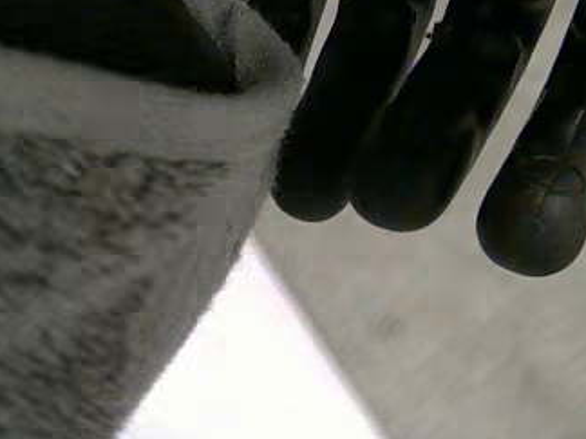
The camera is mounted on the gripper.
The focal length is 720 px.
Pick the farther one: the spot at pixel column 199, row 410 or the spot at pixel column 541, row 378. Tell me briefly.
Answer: The spot at pixel column 541, row 378, I'd say.
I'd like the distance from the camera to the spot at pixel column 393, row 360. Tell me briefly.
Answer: 0.689m.
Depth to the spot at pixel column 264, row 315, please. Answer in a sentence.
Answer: It's 0.682m away.
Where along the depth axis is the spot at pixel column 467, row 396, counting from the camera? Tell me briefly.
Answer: 0.653m from the camera.
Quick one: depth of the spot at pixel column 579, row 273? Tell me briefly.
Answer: Roughly 0.604m.
